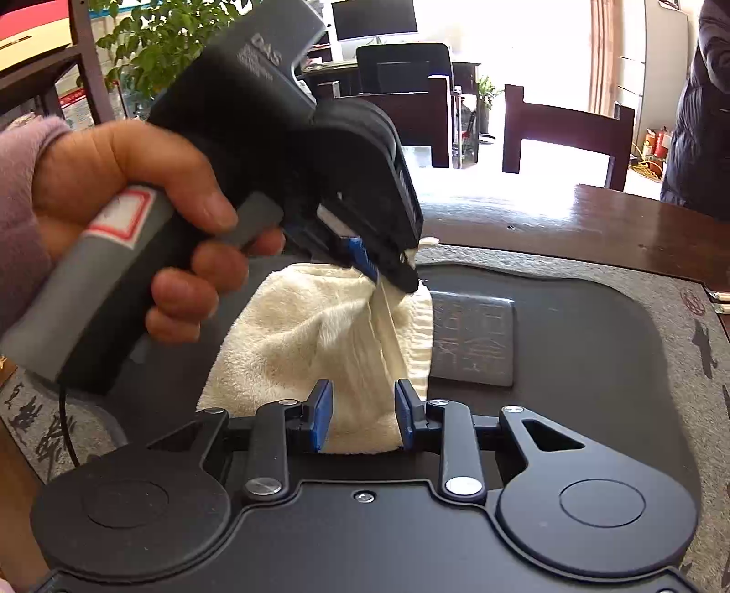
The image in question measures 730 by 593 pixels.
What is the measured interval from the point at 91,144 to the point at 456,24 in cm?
281.1

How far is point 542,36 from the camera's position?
6.900ft

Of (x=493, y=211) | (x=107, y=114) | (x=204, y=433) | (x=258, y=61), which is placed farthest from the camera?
(x=107, y=114)

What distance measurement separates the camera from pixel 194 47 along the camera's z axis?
80.9 centimetres

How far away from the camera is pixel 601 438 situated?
193mm

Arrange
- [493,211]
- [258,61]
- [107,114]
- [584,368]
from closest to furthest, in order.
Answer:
1. [258,61]
2. [584,368]
3. [493,211]
4. [107,114]

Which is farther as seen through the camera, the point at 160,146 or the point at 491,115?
the point at 491,115

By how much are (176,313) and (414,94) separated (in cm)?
93.0

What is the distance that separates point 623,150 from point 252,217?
100.8cm

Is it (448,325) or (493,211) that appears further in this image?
(493,211)

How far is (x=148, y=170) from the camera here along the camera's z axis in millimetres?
94

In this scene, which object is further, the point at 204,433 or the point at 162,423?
the point at 162,423

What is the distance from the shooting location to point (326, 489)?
0.06 metres

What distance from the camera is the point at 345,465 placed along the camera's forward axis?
0.20 m

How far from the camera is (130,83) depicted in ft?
3.13

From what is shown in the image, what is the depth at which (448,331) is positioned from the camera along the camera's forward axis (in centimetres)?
28.6

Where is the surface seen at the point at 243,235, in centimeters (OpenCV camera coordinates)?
(-4.8, -2.8, 12.8)

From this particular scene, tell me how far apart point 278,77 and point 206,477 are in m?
0.12

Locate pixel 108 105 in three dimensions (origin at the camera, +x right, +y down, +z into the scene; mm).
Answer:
(-767, -599, 672)

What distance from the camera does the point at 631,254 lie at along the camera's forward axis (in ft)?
1.06

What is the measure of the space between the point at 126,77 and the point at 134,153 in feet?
4.95

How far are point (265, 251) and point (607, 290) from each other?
0.33m

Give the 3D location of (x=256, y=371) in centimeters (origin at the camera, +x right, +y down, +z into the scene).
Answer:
(-8.1, 5.0, 24.5)
